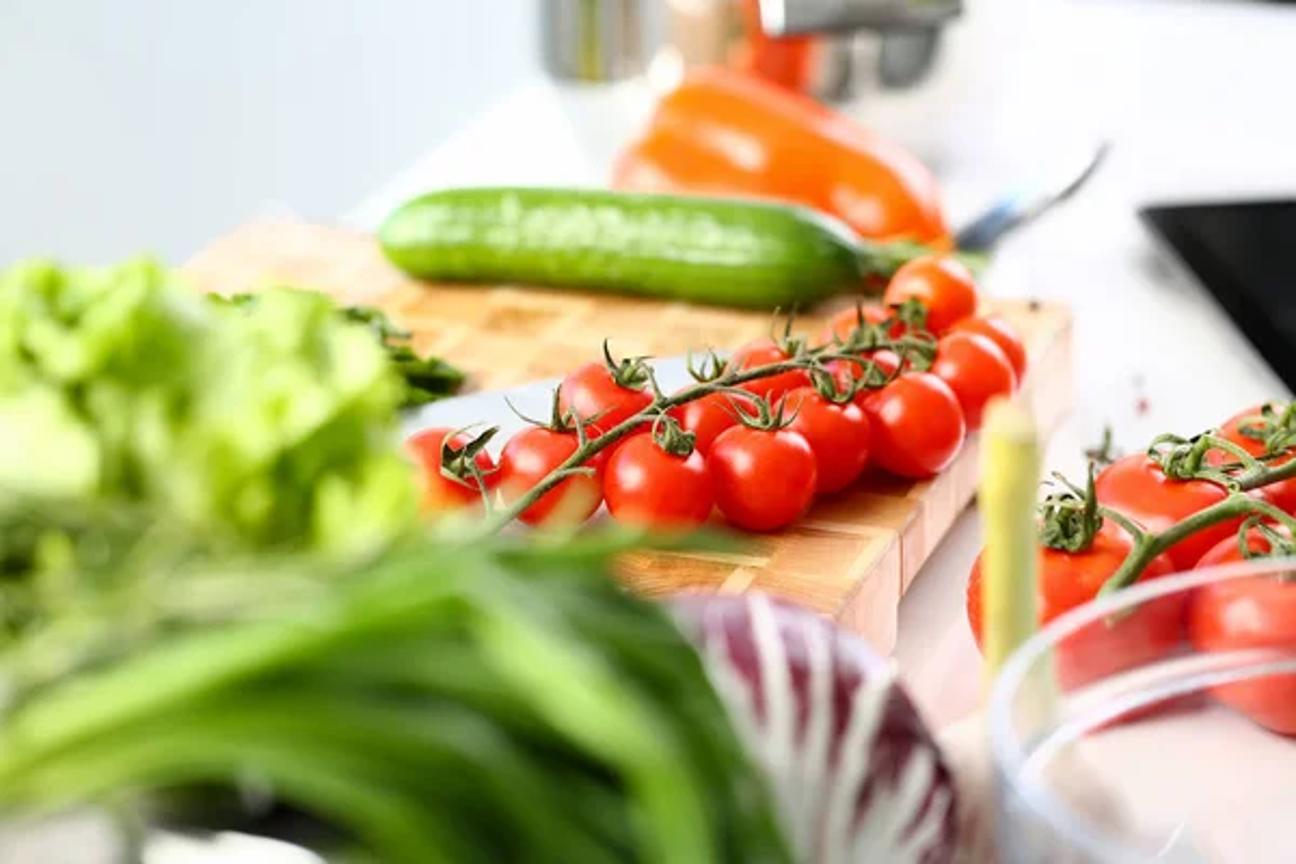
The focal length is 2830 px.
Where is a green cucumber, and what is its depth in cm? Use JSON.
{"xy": [631, 245], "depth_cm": 108.1}
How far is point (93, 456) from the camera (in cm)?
57.7
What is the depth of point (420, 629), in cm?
55.1
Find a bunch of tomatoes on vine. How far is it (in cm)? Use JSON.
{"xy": [748, 420], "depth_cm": 86.5}
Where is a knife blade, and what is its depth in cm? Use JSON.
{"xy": [521, 402], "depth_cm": 91.7}
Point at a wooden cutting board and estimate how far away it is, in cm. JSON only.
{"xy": [573, 333], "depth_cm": 106.1}
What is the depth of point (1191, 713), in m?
0.67
